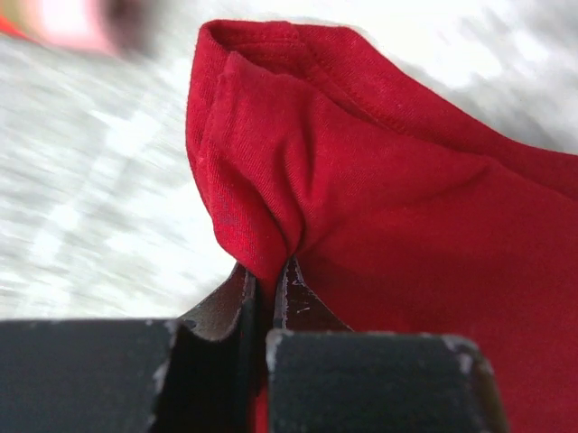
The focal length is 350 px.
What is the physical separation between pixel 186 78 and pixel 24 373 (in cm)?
15.8

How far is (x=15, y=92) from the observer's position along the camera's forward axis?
0.194 m

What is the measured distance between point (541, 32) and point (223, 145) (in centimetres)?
12.0

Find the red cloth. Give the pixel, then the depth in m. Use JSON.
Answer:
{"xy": [379, 189], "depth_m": 0.131}

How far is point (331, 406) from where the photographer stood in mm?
29

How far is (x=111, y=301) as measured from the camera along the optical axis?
0.669 feet

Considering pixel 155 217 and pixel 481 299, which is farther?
pixel 155 217

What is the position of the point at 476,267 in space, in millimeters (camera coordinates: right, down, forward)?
(75, 19, 139)

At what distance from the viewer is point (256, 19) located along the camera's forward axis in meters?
0.151

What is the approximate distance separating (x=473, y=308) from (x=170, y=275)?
146 millimetres

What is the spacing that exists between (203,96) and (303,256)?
0.241 feet

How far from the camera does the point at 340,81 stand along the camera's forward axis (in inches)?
5.57

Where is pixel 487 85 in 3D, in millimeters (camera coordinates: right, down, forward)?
(75, -51, 132)

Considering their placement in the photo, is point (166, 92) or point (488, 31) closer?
point (488, 31)

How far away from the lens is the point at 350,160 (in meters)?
0.128

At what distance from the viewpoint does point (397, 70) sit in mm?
135

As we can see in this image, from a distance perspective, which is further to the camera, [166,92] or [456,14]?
[166,92]

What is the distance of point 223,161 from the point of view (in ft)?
0.396
